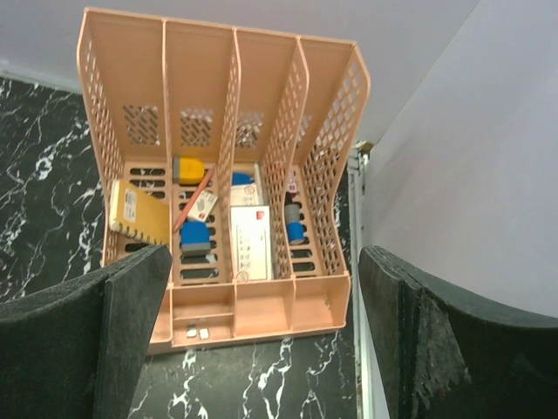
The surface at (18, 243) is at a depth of 48.9cm.
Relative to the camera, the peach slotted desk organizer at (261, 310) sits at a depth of 50.0cm.
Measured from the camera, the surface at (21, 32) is 58.7cm away.
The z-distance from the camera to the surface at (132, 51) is 41.3cm.
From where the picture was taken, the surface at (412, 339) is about 9.5cm away.
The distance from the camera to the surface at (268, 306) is 50.4cm.
